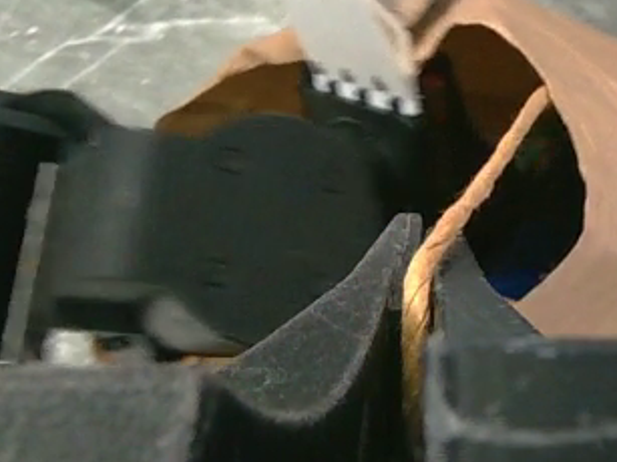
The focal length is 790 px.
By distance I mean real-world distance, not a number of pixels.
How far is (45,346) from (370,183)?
10.8cm

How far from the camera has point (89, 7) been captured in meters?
0.617

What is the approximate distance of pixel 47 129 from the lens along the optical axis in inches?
10.05

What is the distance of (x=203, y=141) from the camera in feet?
0.635

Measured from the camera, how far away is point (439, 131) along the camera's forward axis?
0.288 m

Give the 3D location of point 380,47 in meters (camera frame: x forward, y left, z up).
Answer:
(0.266, -0.025, 0.063)

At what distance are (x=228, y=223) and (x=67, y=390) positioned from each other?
0.503 feet

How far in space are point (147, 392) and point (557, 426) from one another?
1.9 centimetres

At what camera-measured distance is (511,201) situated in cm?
36.1

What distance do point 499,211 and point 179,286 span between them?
209 mm

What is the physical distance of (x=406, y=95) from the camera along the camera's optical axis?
0.913 feet

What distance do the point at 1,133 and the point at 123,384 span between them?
0.223m

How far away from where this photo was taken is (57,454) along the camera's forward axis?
3.8 centimetres

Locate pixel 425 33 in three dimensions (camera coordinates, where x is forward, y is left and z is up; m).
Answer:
(0.263, -0.039, 0.067)

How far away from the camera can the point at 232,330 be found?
189 millimetres

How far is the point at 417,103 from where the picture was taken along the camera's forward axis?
0.279m

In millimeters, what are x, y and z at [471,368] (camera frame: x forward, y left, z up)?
(39, -8, -7)
